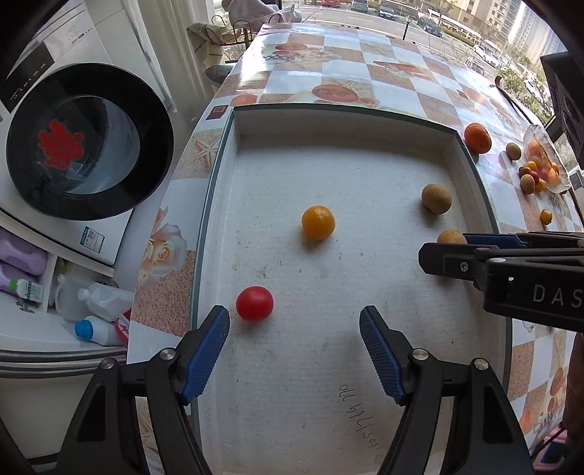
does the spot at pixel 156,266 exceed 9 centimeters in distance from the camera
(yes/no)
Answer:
yes
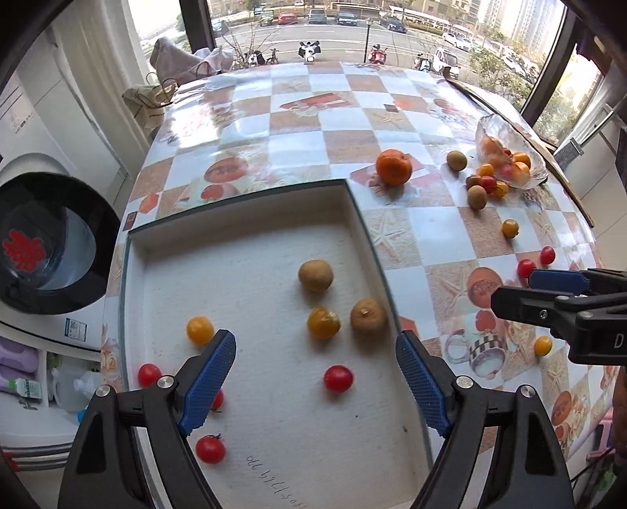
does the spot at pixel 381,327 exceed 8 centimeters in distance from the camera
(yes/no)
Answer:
yes
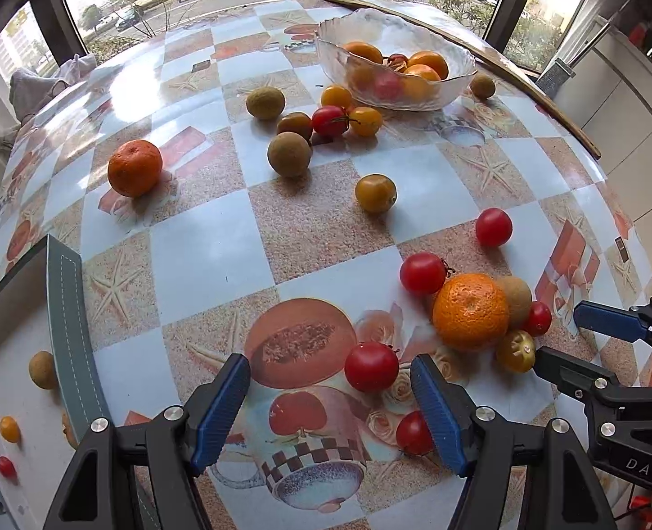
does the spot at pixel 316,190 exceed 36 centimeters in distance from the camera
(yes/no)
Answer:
no
